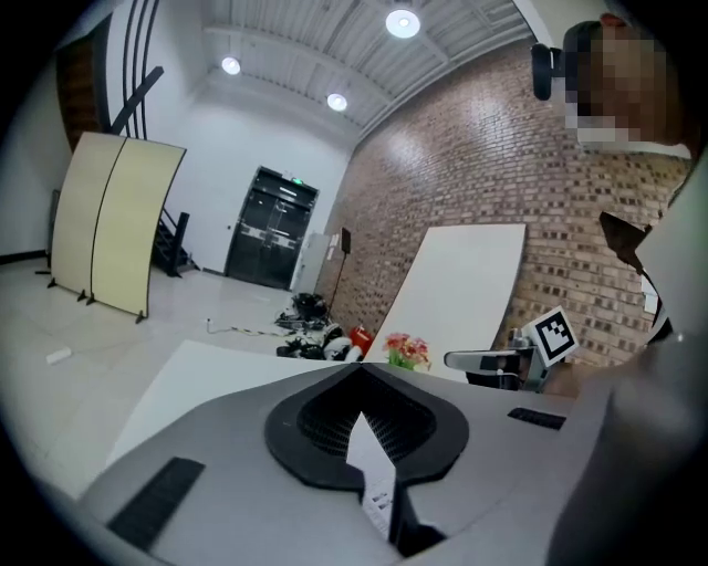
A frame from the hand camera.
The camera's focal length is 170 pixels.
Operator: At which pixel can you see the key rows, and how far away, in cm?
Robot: Not found.
